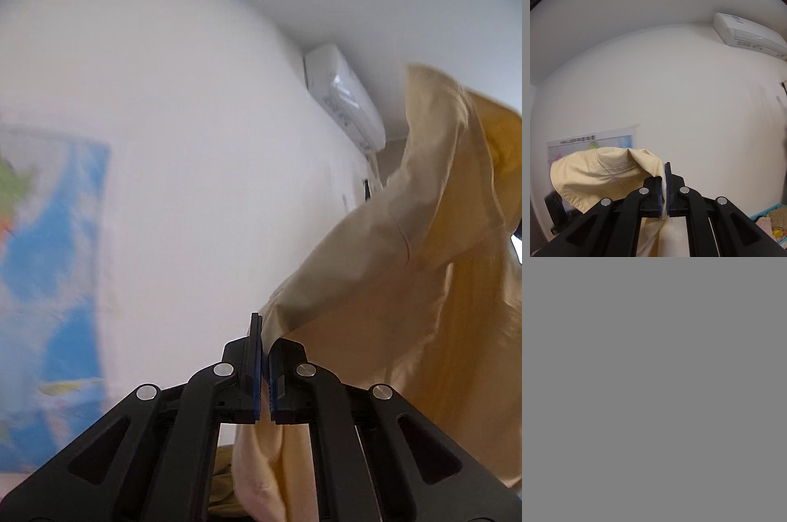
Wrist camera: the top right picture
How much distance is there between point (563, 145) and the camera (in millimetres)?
731

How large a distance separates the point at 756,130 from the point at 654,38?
946mm

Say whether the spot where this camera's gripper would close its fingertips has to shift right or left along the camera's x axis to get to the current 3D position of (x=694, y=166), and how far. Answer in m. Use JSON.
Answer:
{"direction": "right", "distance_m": 0.160}

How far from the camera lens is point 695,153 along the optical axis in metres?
0.54

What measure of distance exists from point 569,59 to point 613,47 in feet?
2.45

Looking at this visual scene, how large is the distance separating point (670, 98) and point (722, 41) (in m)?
0.66

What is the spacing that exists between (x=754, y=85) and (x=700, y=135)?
485 millimetres

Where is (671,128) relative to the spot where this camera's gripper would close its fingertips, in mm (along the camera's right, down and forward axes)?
(59, -42, 465)

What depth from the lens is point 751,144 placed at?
48.0 cm

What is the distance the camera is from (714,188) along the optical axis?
479mm

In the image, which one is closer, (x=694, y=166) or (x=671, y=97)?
(x=694, y=166)

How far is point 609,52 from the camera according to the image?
0.84 m

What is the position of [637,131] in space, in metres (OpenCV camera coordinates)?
(-0.110, 0.013, 0.625)

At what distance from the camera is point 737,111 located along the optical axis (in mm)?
534

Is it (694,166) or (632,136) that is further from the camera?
(632,136)

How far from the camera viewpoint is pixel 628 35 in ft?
2.81

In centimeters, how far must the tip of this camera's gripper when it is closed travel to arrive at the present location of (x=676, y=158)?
44.8

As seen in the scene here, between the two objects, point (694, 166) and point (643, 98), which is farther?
point (643, 98)

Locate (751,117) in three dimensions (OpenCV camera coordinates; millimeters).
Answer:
(490, -65, 508)

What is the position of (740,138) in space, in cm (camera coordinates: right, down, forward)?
(40.3, 4.3, 50.3)

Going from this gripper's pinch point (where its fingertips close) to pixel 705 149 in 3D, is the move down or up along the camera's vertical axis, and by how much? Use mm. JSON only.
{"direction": "down", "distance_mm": 50}

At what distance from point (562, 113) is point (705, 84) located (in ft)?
3.59

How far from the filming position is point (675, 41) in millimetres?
722

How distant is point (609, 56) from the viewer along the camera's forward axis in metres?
0.82

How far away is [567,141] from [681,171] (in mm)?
819
